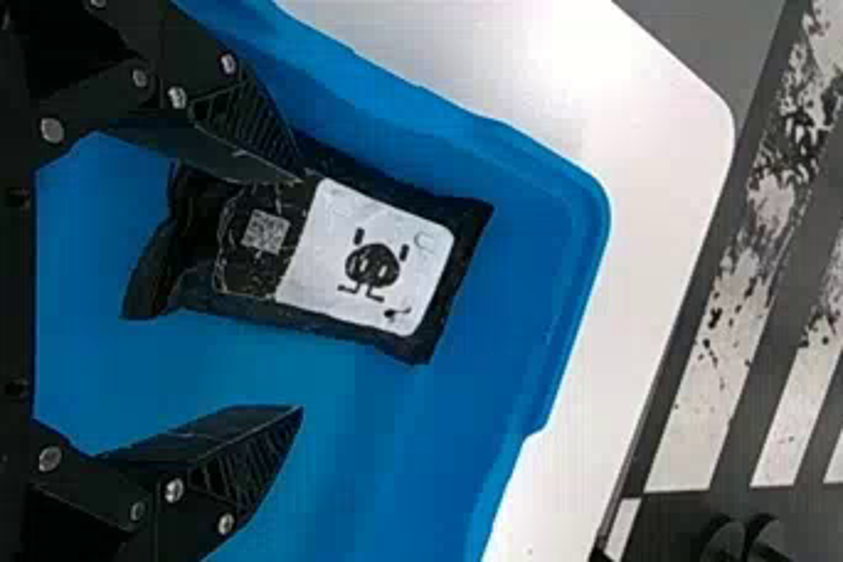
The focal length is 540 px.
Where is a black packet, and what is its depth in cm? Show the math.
Position in the image: (331, 255)
Edge pixels: (166, 221), (466, 268)
Size in the image = sqrt((466 - 166)^2 + (268 - 221)^2) = 304 px
Physical size ≈ 13.0 cm
Depth = focal length * physical size / size in the image = 540 * 13.0 / 304 = 23.1 cm
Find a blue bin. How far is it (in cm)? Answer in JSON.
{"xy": [375, 518], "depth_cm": 28.6}
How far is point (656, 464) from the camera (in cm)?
180.7
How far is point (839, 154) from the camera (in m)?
1.979
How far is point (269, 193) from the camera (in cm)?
20.7
